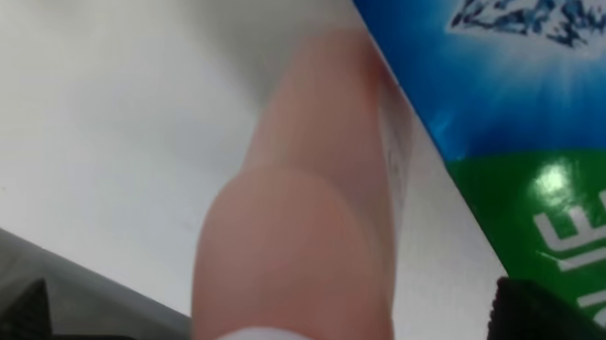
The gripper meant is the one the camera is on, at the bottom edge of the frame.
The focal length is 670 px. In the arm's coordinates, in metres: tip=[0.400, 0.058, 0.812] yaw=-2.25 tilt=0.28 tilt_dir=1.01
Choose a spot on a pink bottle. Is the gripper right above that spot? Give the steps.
Pink bottle: pixel (309, 227)
Where the gripper would land: (330, 162)
Gap right in the picture ≈ 0.006 m (as if seen from straight overhead; perspective puts the point's pixel left of the landing spot)
Gap up in the picture ≈ 0.027 m (as if seen from straight overhead; perspective puts the point's pixel below the landing spot)
Picture right, in the arm's axes = (cos(yaw), sin(yaw)) = (cos(-2.25), sin(-2.25)) = (-0.628, -0.778)
Picture up, in the arm's axes = (-sin(yaw), cos(yaw)) = (0.778, -0.628)
Move = gap right * picture right + gap up * picture up = 0.006 * (-0.628, -0.778) + 0.027 * (0.778, -0.628) = (0.017, -0.022) m
Target = tip + move = (0.400, 0.058) + (0.017, -0.022) = (0.417, 0.036) m
Length of the move = sqrt(0.017^2 + (-0.022)^2) = 0.028 m
Lined up (within 0.02 m)? 0.028 >= 0.02, so no
